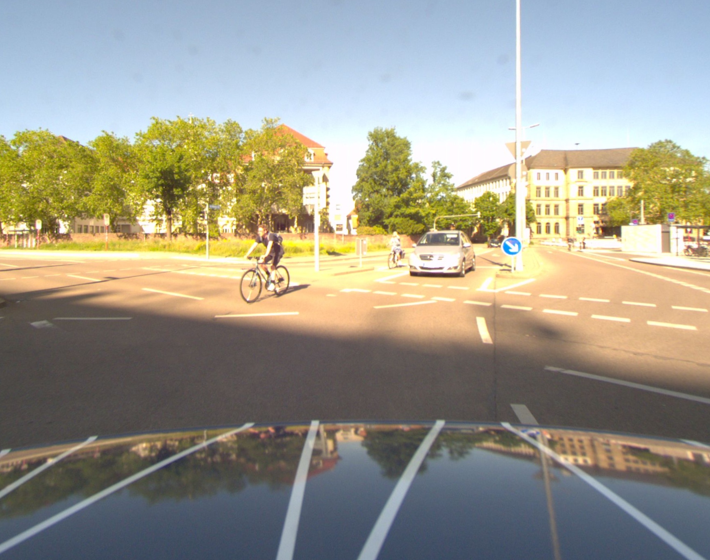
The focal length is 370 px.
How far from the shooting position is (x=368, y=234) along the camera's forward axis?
5737 centimetres

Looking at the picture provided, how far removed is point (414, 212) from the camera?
61919 mm

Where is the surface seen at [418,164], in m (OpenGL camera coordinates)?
(11.20, 21.08, -67.07)

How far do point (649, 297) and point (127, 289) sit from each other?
13.7 metres

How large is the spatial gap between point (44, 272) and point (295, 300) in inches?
536

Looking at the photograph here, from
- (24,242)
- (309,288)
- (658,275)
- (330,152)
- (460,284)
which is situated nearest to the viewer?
(309,288)

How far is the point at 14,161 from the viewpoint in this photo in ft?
148

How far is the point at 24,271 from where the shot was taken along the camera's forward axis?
15396 millimetres

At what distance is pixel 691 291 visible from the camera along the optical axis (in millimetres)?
10820

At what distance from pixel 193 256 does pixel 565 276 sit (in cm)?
2210

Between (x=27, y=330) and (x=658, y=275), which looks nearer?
(x=27, y=330)

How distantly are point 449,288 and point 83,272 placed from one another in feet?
48.9

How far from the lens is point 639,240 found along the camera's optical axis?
4120 cm

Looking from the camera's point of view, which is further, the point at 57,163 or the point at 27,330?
the point at 57,163

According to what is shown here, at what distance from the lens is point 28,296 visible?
369 inches

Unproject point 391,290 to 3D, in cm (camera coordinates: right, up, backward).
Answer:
(89, -25, -1012)

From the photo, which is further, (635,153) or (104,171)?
(635,153)

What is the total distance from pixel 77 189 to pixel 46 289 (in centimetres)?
4768

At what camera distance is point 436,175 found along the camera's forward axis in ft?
218

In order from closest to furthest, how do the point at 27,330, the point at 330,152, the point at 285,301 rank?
the point at 27,330, the point at 285,301, the point at 330,152

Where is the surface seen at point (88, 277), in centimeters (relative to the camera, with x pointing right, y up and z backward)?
(-1047, 8, -1347)

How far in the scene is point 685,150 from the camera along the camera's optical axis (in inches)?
2965

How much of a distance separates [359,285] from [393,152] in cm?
6079
